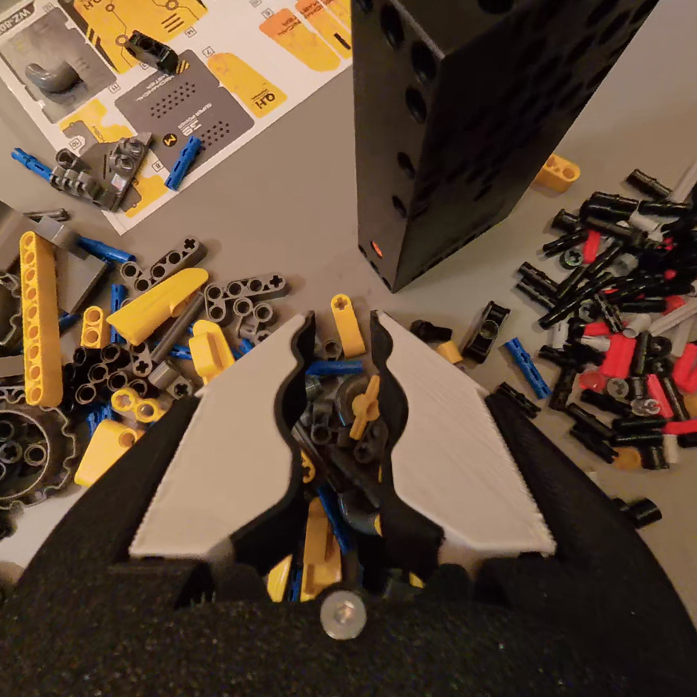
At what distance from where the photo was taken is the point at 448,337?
0.495 ft

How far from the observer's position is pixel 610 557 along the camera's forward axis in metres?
0.06

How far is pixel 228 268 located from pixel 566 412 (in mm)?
139

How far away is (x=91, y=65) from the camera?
0.18 metres

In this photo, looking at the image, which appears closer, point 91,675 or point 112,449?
point 91,675

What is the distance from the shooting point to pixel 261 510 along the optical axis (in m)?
0.07

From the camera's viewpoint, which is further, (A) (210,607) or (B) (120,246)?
(B) (120,246)

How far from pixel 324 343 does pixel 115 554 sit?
0.328ft

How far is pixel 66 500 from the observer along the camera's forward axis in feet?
0.49

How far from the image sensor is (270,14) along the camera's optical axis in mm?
185

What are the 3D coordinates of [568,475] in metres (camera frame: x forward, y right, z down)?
(0.076, 0.041, 0.024)

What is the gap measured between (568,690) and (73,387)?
163mm

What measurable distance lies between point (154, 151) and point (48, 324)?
0.09 meters

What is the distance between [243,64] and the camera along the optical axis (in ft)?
0.59

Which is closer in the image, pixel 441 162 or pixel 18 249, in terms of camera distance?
pixel 441 162

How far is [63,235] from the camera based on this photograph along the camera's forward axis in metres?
0.15

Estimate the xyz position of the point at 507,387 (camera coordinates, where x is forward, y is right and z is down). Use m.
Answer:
(0.146, 0.057, 0.014)

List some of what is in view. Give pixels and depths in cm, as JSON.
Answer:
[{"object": "black block", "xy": [506, 84], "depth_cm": 7.2}, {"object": "yellow pin", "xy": [347, 331], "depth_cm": 15.1}]
